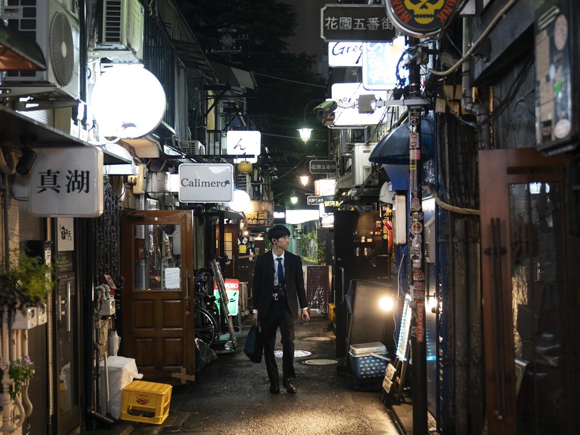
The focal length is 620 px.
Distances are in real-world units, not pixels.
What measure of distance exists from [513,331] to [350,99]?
9.81 metres

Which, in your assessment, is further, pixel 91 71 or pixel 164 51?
pixel 164 51

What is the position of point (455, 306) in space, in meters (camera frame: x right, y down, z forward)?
(2.12, 1.13, 7.90)

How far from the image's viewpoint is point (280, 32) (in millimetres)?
34715

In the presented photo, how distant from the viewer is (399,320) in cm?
1122

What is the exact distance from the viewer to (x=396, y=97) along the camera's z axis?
904 centimetres

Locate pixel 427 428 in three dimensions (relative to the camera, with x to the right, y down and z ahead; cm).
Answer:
(184, 282, 826)

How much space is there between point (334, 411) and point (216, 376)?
3630 mm

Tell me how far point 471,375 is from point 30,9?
6677 millimetres

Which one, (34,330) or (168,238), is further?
(168,238)

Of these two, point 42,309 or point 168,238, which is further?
point 168,238

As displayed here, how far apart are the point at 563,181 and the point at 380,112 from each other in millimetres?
9483

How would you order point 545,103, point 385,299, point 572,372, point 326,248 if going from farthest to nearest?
point 326,248 > point 385,299 > point 572,372 > point 545,103

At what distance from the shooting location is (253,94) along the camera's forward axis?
123 feet

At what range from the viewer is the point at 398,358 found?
9.97m

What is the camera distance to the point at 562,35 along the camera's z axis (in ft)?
13.2

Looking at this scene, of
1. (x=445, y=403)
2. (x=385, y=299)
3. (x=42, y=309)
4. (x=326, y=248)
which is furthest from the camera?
(x=326, y=248)

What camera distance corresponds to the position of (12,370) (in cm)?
624

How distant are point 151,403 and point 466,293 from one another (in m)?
4.80

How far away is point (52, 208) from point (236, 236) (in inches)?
683

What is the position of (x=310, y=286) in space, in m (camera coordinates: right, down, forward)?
(0.68, 2.33, 20.87)

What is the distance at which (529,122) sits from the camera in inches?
242

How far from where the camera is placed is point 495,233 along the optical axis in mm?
5062
